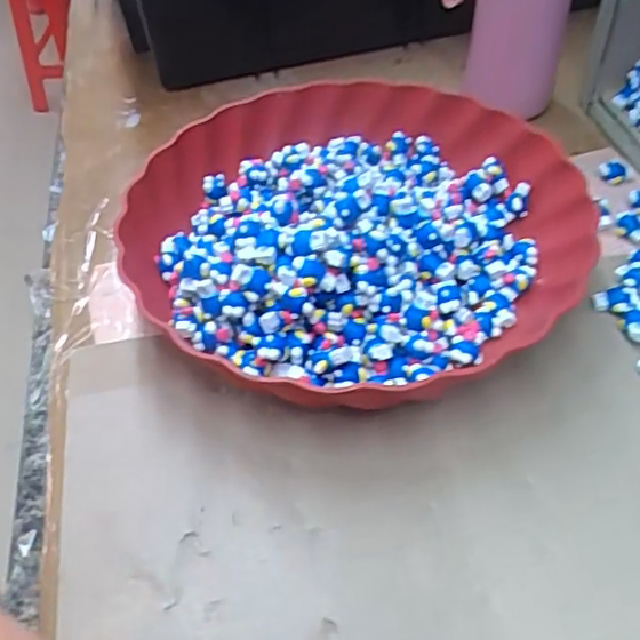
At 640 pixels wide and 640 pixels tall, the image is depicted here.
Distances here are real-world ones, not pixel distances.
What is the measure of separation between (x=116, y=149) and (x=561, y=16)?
1.064 feet

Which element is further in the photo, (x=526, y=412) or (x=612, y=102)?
(x=612, y=102)

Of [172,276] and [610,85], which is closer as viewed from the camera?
[172,276]

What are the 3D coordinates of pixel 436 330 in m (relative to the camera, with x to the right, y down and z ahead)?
(0.057, 0.005, 0.343)

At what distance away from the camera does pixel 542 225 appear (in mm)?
402

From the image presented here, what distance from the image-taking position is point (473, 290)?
374 millimetres

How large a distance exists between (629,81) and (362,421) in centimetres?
32.8

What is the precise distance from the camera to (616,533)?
0.942 ft

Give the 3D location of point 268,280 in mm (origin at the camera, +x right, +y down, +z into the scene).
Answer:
(-25, -19, 331)

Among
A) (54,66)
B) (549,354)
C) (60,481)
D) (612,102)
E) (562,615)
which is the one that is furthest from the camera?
(54,66)

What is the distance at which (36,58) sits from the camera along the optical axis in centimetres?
222.5

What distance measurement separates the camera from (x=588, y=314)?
376 mm

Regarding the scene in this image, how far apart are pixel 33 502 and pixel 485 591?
202 millimetres

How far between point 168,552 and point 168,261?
0.517ft

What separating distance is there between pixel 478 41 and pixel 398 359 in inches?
10.60

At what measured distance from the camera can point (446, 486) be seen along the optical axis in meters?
0.302

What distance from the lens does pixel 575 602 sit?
0.269 meters

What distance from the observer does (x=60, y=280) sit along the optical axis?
41.0 centimetres

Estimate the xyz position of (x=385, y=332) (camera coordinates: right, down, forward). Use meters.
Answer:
(0.032, 0.006, 0.333)

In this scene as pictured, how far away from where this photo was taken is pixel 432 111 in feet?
1.488

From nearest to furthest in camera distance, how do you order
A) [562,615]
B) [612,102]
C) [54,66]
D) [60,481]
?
[562,615]
[60,481]
[612,102]
[54,66]

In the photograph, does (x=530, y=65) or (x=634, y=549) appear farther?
(x=530, y=65)
